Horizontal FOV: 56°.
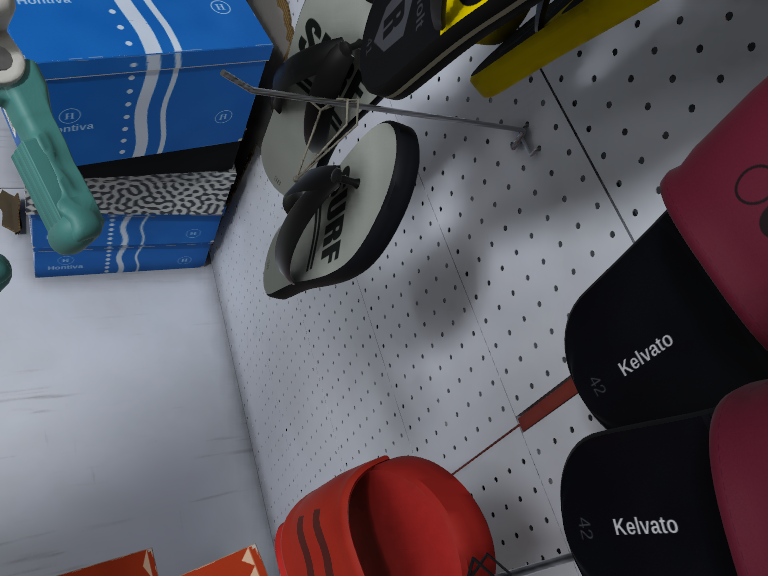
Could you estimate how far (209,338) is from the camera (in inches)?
57.26

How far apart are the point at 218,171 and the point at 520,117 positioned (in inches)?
29.04

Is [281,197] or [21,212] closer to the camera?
[281,197]

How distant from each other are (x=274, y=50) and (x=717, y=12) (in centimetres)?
79.8

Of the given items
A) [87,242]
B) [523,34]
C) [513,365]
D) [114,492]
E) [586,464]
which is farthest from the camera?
[114,492]

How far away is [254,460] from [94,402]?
1.012 feet

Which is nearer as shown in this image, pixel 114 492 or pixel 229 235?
pixel 114 492

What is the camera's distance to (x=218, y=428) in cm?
136.2

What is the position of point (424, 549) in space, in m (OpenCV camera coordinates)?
(0.021, 0.137, 0.376)

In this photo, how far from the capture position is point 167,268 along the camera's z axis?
59.04 inches

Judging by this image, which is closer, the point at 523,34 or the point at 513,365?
the point at 523,34

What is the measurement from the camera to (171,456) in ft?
4.270

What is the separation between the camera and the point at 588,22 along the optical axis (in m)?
0.333

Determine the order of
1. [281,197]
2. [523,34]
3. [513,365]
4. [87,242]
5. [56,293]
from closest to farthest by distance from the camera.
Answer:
[87,242]
[523,34]
[513,365]
[281,197]
[56,293]

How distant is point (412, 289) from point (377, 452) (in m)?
0.230

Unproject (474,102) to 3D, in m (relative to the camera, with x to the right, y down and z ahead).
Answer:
(0.084, -0.171, 0.663)

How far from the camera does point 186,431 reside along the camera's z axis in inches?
52.60

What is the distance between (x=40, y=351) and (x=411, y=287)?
0.851m

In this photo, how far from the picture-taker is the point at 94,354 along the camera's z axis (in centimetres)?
134.9

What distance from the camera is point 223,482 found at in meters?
1.311

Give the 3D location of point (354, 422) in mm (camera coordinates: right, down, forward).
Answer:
(-39, 177, 945)

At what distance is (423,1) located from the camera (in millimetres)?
345

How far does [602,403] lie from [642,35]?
270 mm
